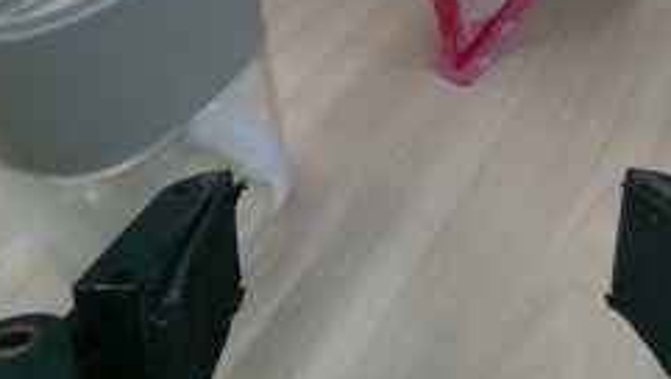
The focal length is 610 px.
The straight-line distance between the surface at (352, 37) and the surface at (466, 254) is twelve centimetres.
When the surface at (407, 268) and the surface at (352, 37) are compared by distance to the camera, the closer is the surface at (407, 268).
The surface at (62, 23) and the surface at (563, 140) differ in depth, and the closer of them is the surface at (62, 23).
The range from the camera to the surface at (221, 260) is nine centimetres.
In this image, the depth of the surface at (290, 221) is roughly twenty centimetres.
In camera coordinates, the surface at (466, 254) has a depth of nineteen centimetres.
